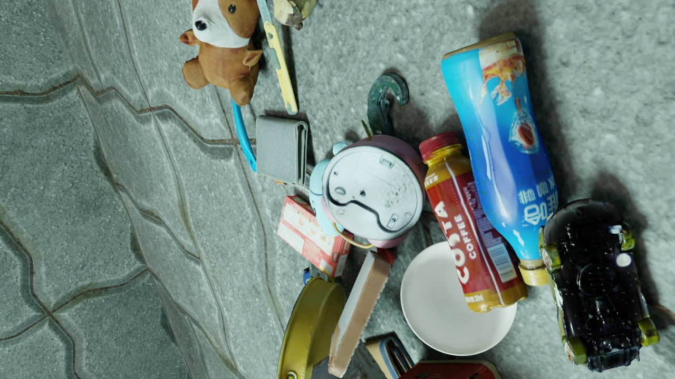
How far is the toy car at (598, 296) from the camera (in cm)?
40.0
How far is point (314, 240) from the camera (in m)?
0.776
